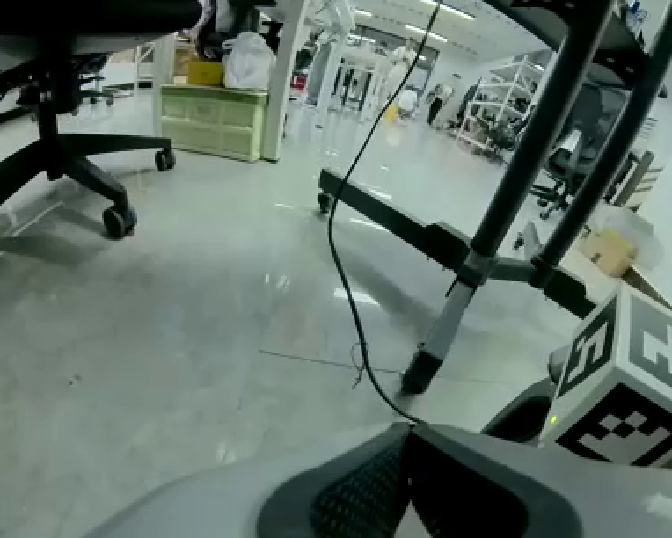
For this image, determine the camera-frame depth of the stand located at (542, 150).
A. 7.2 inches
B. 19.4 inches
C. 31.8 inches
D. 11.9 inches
D. 11.9 inches
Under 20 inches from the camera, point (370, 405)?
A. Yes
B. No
A. Yes
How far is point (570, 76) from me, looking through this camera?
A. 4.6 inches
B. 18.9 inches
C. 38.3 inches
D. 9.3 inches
D. 9.3 inches
